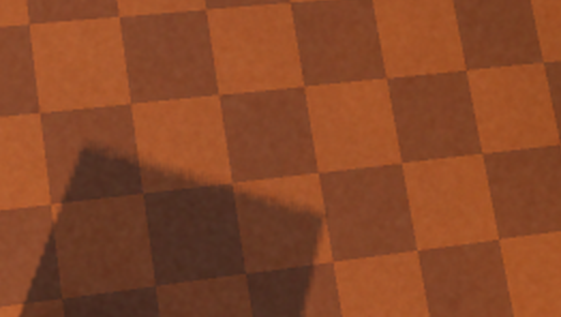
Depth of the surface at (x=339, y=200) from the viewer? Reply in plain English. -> I'd estimate 214 mm.
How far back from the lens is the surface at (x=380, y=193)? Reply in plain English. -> Approximately 219 mm.
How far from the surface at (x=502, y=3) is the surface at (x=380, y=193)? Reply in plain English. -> 74 mm or so.
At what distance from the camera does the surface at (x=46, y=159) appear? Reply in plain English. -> The surface at (x=46, y=159) sits about 189 mm away.
